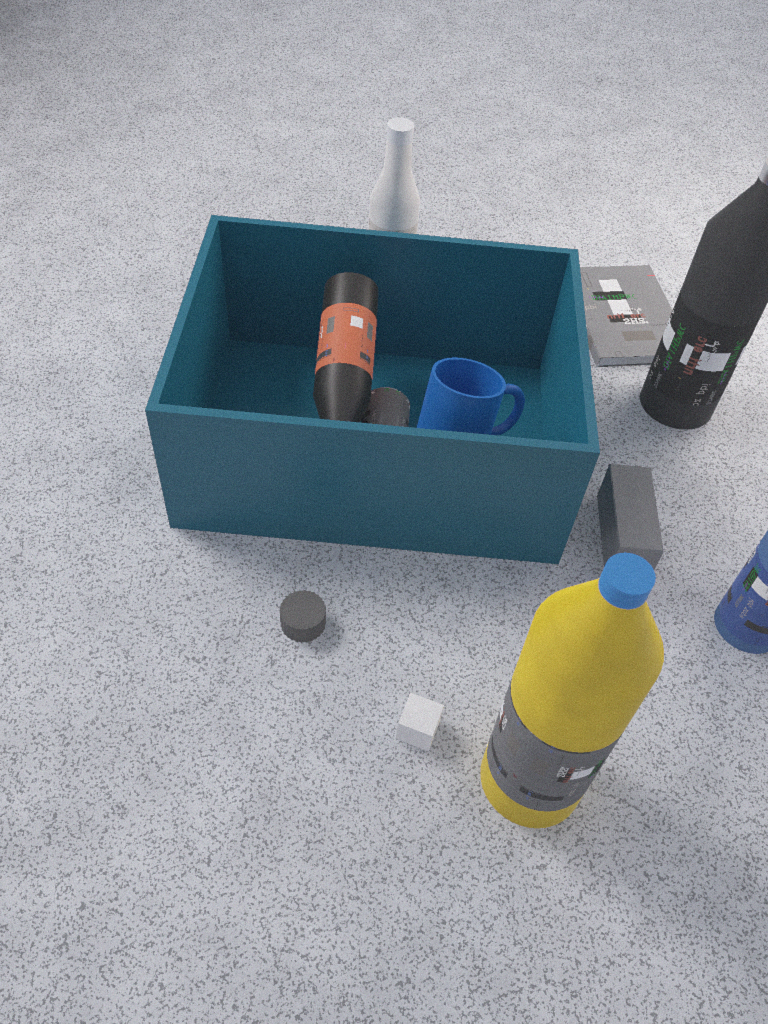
Along the viewing direction, how far away is the block at pixel (629,514)? Reply in plain English.

It's about 885 millimetres away.

For a 55 millimetres opening, is the cube at pixel (419,721) narrow enough? (yes/no)

Yes

From where this photo was taken, how far away is the book? Reply in plain English.

Roughly 1144 millimetres.

